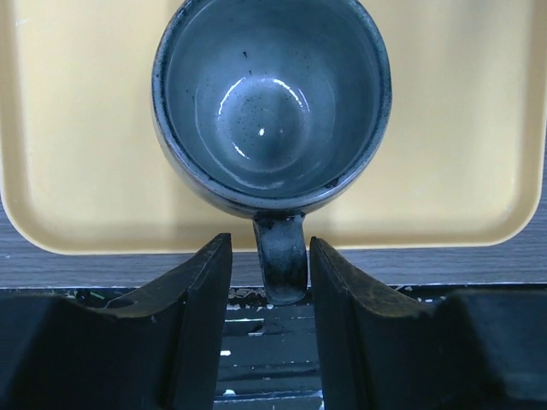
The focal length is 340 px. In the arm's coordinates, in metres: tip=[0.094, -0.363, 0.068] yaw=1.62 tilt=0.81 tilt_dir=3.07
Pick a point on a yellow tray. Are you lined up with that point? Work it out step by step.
Yellow tray: at (453, 178)
Spot straight below the gripper: (268, 244)
Error right in the image ≈ 0.121 m
Error up in the image ≈ 0.031 m
Image right, in the arm's axes = (cos(yaw), sin(yaw)) = (cos(1.62), sin(1.62)) = (-0.049, 0.999)
Image up, in the arm's axes = (-sin(yaw), cos(yaw)) = (-0.999, -0.049)
Move = error right × image right + error up × image up = 0.121 × (-0.049, 0.999) + 0.031 × (-0.999, -0.049) = (-0.037, 0.119) m
New position = tip + move = (0.094, -0.363) + (-0.037, 0.119) = (0.057, -0.244) m
Distance to move = √((-0.037)² + 0.119²) = 0.125 m
Lined up (within 0.02 m)? 0.125 ≥ 0.02, so no
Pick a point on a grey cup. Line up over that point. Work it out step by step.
Grey cup: at (272, 89)
Spot straight below the gripper: (268, 244)
Error right in the image ≈ 0.000 m
Error up in the image ≈ 0.068 m
Image right, in the arm's axes = (cos(yaw), sin(yaw)) = (cos(1.62), sin(1.62)) = (-0.049, 0.999)
Image up, in the arm's axes = (-sin(yaw), cos(yaw)) = (-0.999, -0.049)
Move = error right × image right + error up × image up = 0.000 × (-0.049, 0.999) + 0.068 × (-0.999, -0.049) = (-0.068, -0.003) m
New position = tip + move = (0.094, -0.363) + (-0.068, -0.003) = (0.026, -0.366) m
Distance to move = √((-0.068)² + (-0.003)²) = 0.068 m
Lined up before moving (within 0.02 m)? 0.068 ≥ 0.02, so no
